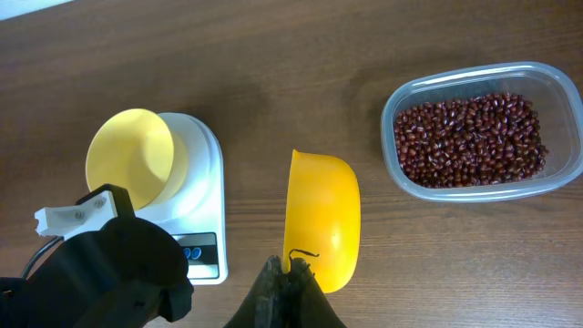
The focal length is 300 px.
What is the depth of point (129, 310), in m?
0.154
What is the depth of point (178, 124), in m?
0.377
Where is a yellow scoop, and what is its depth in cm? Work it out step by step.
Location: (322, 210)
Opposite edges: (286, 219), (359, 225)
Span in pixels = sqrt((359 - 286)**2 + (225 - 219)**2) = 73 px
True span ~ 2.9 cm
Distance = focal length * true span / span in pixels = 300 * 2.9 / 73 = 11.9 cm
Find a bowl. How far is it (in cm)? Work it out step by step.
Location: (529, 78)
Opposite edges: (475, 68), (491, 200)
Span in pixels = sqrt((491 - 475)**2 + (200 - 68)**2) = 133 px
True span ~ 12.2 cm
Distance = focal length * true span / span in pixels = 300 * 12.2 / 133 = 27.5 cm
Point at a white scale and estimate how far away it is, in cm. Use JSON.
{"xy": [189, 215], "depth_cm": 36.7}
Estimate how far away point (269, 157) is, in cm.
38.2
